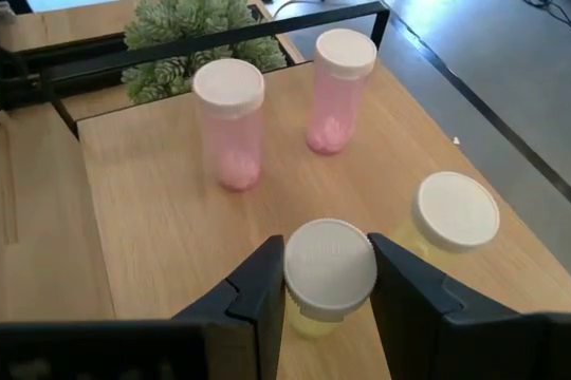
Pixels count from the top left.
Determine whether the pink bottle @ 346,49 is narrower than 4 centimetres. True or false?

true

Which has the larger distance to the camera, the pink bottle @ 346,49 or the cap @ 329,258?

the pink bottle

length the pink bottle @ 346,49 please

6 centimetres

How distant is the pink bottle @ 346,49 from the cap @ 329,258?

10 centimetres

